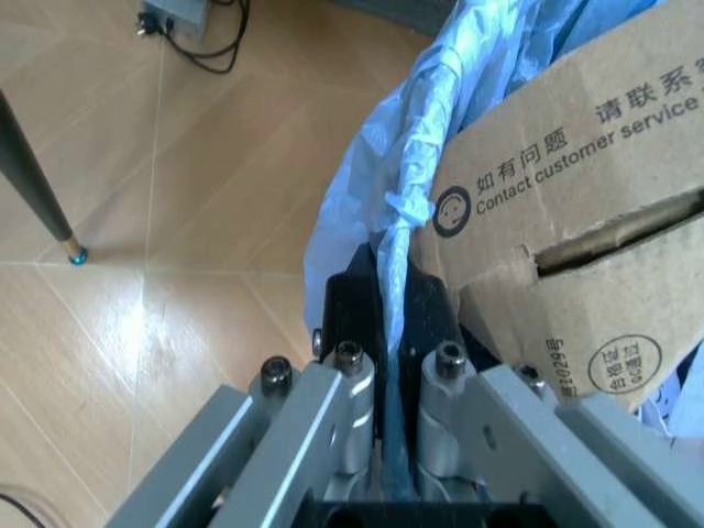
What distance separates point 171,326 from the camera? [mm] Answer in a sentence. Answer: It's roughly 762 mm from the lens.
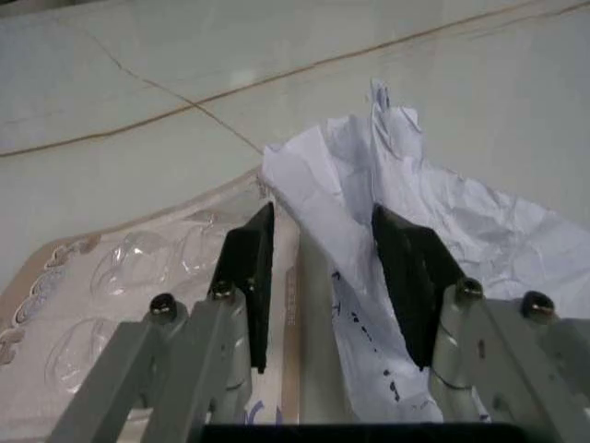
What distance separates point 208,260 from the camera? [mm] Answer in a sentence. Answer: It's roughly 183 mm from the lens.
